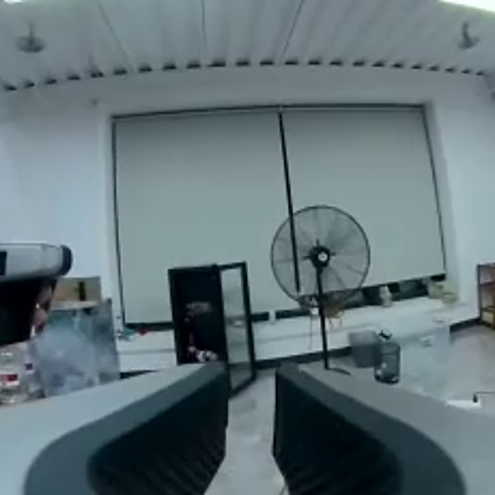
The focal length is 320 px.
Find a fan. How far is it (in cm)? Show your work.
Location: (317, 244)
Edge pixels: (273, 263), (352, 296)
Size in pixels = sqrt((352 - 273)^2 + (296 - 263)^2) = 86 px
Physical size ≈ 70.0 cm
Depth = focal length * physical size / size in pixels = 320 * 70.0 / 86 = 260.5 cm
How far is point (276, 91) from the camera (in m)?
3.230
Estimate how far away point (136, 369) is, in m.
2.881
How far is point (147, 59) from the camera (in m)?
2.816
